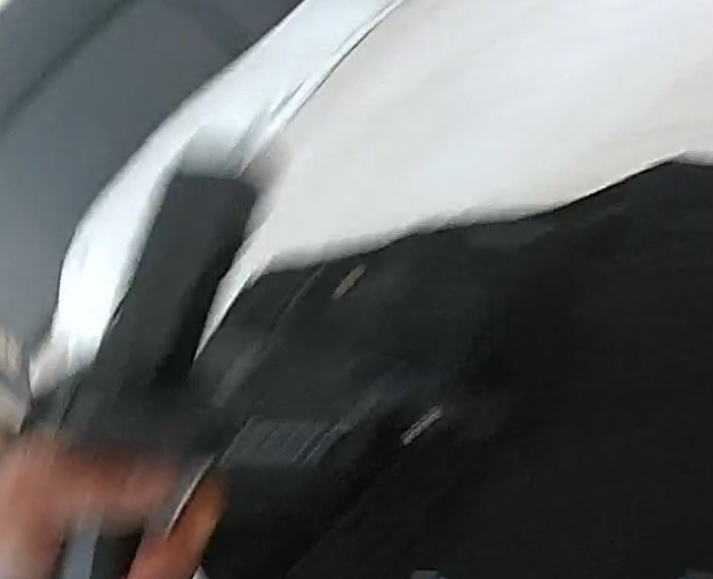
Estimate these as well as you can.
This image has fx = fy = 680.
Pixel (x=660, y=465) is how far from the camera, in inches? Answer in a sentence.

Pixel (x=660, y=465) is at a depth of 8.6 in.

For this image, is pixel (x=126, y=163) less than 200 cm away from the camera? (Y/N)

Y

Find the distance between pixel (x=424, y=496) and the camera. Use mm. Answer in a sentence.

Looking through the camera, pixel (x=424, y=496) is about 297 mm away.

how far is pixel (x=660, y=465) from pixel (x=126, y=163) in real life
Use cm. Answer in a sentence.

As the crow flies, pixel (x=126, y=163) to pixel (x=660, y=465) is 158.3 cm.

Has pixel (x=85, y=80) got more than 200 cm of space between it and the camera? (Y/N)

N

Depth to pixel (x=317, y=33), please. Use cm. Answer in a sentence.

The range from the camera to pixel (x=317, y=33) is 145.9 cm.

